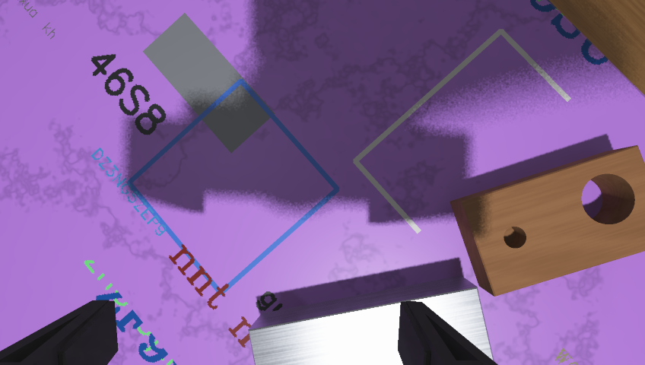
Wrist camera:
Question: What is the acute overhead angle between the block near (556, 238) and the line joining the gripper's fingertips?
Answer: 19°.

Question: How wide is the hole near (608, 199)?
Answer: 19mm.

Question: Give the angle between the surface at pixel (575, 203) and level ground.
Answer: 0°.

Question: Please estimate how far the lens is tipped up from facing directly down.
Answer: 5°.

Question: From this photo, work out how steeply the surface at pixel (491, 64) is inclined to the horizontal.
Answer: 0°.

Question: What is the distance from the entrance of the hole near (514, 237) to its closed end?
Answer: 11mm.

